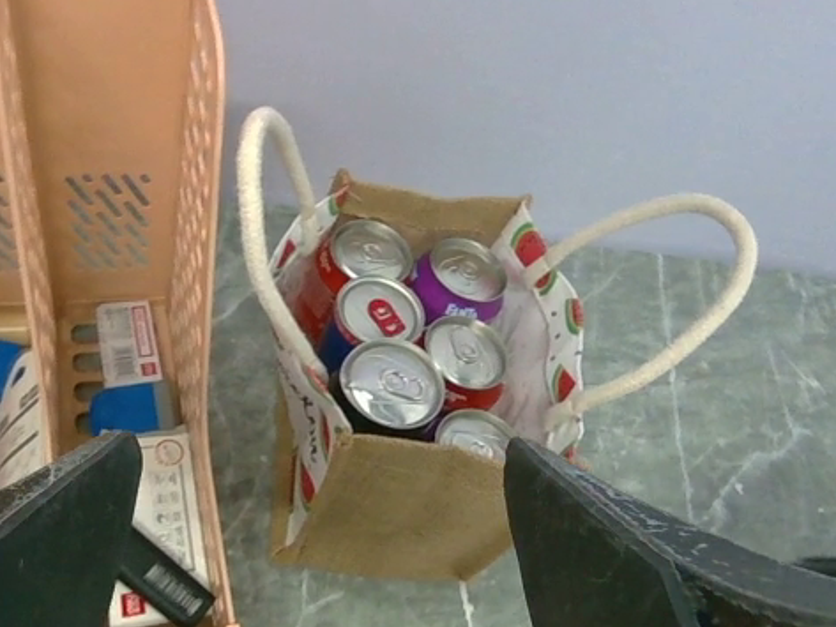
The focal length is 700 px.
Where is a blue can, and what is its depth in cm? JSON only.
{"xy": [377, 308], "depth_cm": 39.5}
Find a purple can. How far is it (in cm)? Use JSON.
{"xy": [460, 278], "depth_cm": 44.6}
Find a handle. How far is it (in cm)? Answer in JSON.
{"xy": [672, 205], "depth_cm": 36.9}
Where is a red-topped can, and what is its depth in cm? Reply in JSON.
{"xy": [361, 246], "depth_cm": 44.1}
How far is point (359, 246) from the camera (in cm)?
44.1
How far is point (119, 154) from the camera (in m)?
0.385
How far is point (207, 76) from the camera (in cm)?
28.8
